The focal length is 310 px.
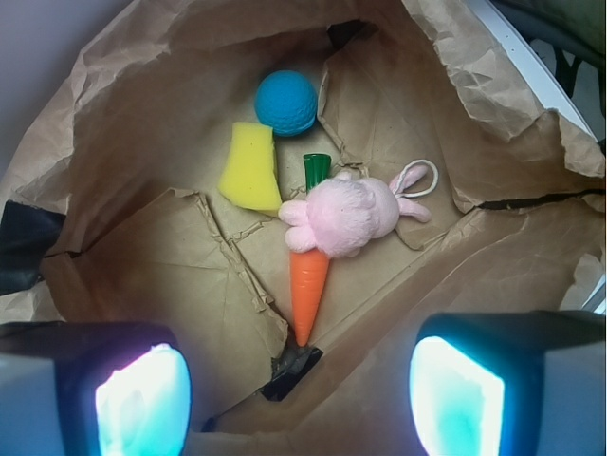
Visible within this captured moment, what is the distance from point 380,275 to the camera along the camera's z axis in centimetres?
22.2

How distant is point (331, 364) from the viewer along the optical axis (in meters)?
0.19

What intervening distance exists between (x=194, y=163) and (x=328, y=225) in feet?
0.36

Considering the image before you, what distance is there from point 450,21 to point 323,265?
142mm

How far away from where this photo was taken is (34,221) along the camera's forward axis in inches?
4.84

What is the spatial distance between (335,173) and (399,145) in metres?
0.05

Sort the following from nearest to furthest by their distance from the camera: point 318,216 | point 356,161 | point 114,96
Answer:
1. point 114,96
2. point 318,216
3. point 356,161

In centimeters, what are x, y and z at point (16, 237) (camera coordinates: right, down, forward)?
(-11.0, 0.2, 11.8)

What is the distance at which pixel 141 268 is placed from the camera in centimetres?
22.2

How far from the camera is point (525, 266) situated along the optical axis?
0.13m

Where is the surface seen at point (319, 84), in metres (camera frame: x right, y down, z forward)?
(0.021, -0.103, 0.215)

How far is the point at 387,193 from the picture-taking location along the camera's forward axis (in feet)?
0.62

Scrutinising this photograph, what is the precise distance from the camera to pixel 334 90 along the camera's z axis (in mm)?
213

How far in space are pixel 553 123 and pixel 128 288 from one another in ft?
0.85

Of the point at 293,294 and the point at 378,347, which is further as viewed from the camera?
the point at 293,294

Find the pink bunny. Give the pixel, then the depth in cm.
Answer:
[345,218], 17.2 cm

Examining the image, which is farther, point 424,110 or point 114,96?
point 424,110

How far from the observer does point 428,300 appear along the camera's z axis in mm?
152
